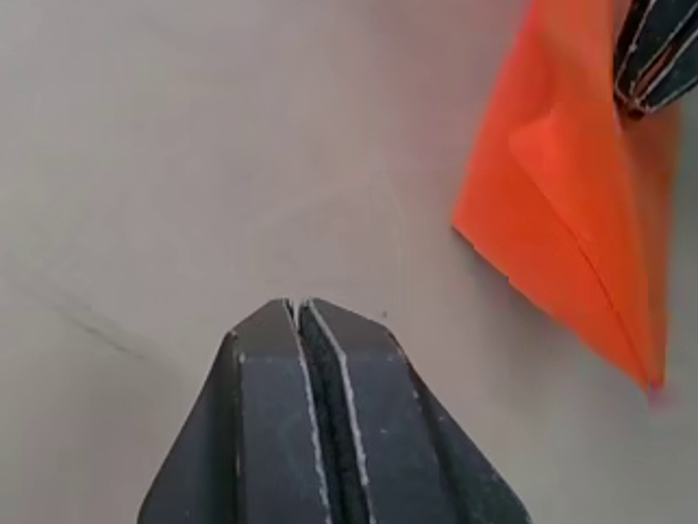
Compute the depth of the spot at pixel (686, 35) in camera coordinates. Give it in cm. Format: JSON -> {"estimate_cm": 15.7}
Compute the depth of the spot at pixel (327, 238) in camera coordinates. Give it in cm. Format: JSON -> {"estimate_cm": 14.9}
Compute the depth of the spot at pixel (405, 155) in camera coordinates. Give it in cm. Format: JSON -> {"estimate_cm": 16.7}
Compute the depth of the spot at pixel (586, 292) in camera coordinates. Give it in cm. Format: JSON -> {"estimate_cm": 13.0}
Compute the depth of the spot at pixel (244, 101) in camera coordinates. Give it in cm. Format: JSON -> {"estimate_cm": 16.2}
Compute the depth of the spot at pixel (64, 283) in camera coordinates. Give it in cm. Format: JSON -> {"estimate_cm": 12.7}
